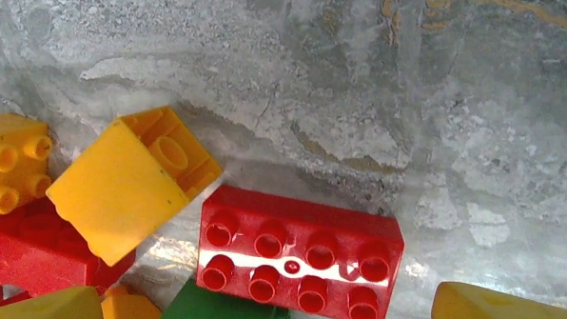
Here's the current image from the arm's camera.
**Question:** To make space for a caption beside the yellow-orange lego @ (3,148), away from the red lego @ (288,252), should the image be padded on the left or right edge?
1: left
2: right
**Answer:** 1

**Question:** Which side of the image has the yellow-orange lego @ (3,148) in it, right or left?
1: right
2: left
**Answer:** 2

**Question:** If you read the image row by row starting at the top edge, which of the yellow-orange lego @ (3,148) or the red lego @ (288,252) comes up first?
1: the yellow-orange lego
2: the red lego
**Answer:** 1

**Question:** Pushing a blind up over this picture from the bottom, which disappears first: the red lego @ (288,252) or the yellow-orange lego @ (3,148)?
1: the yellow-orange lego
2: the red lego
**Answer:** 2

